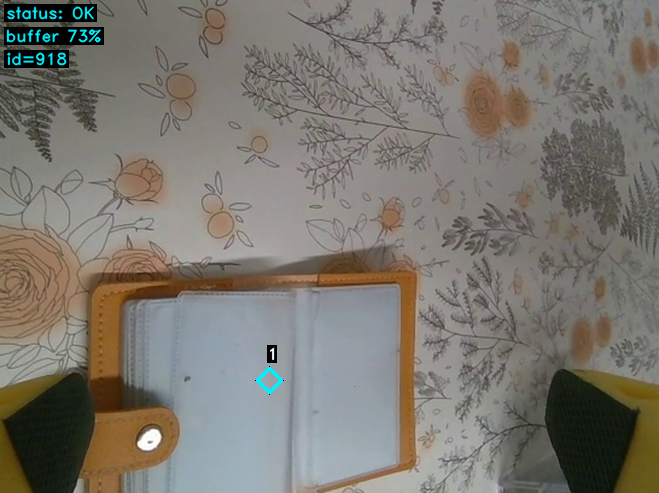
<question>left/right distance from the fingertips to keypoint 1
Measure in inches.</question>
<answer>Left: 0.8 inches.</answer>
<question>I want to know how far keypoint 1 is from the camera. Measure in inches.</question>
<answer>7.9 inches.</answer>
